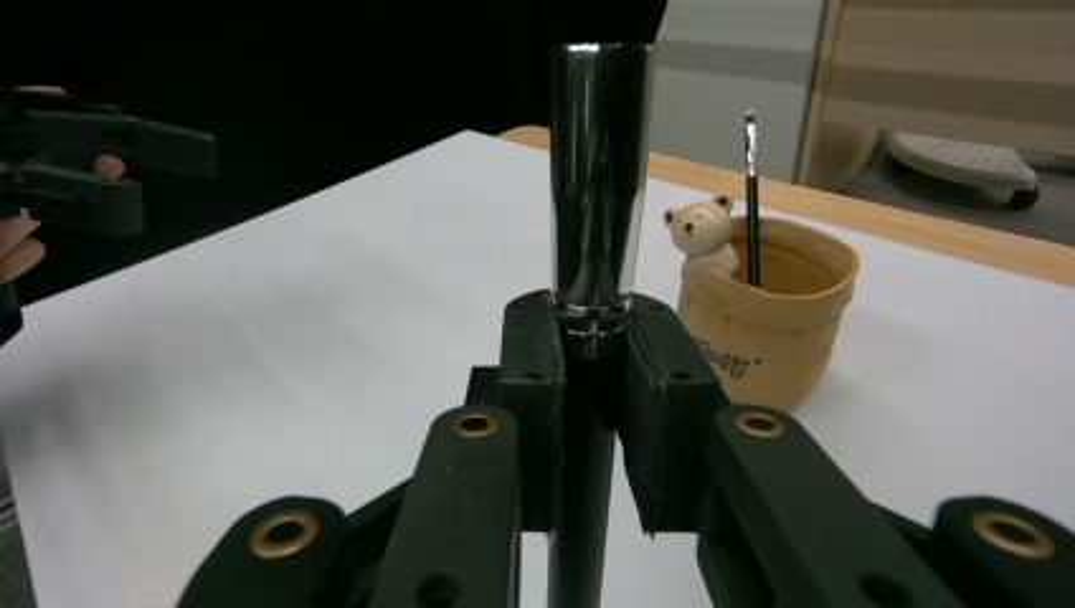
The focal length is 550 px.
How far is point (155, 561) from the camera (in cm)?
24.8
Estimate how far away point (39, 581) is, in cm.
24.6
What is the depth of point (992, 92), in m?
1.144
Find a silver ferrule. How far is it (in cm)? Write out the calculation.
Location: (602, 72)
Opposite edges: (600, 44), (600, 355)
Apparent span = 355 - 44 = 311 px
Actual span ≈ 4.4 cm
Depth = focal length * actual span / apparent span = 550 * 4.4 / 311 = 7.8 cm
